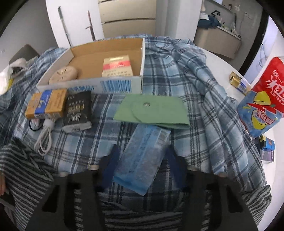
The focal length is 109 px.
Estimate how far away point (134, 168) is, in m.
0.102
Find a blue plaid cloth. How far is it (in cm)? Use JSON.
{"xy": [177, 71], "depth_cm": 21.1}
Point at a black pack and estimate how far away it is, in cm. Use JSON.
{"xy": [78, 111], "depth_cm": 14.0}
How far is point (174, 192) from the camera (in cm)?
10.8
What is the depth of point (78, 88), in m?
0.164
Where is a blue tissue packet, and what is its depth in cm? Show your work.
Location: (142, 158)
Opposite edges: (124, 149), (160, 165)
Size in the image = √((160 − 124)² + (165 − 149)²) = 39 px
Physical size ≈ 4.2 cm
Distance = focal length × physical size / size in the image = 109 × 4.2 / 39 = 11.7 cm
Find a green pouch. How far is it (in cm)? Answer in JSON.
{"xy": [152, 111], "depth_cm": 14.3}
